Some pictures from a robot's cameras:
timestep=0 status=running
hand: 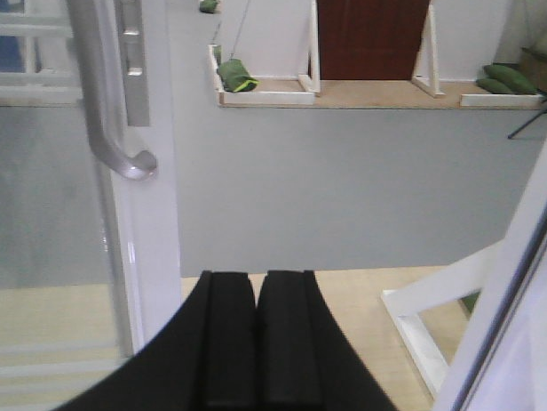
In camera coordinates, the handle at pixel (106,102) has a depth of 0.5 m.
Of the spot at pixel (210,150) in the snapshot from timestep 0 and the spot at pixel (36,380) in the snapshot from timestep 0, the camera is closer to the spot at pixel (36,380) in the snapshot from timestep 0.
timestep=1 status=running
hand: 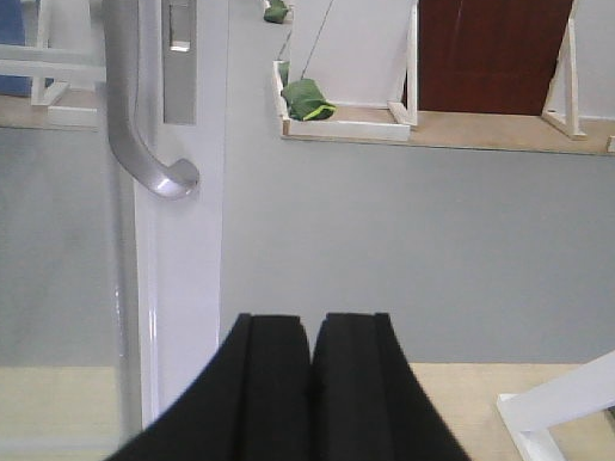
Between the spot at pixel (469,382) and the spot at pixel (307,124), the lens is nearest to the spot at pixel (469,382).
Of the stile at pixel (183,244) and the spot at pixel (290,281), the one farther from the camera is the spot at pixel (290,281).
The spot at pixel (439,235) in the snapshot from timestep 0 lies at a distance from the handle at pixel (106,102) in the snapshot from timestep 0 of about 1.6 m.
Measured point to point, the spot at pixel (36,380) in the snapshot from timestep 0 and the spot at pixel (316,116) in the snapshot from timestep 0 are 2.3 m apart.
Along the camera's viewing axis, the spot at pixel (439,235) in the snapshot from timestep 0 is 1.8 m out.
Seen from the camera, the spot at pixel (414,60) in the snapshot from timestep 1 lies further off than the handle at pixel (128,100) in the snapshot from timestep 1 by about 2.6 m.
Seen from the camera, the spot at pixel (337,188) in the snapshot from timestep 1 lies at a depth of 2.4 m.
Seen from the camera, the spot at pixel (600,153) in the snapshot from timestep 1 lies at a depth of 3.0 m.
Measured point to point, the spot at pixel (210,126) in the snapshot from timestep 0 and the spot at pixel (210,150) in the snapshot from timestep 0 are 0.3 m apart.
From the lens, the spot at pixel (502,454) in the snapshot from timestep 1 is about 1.2 m away.
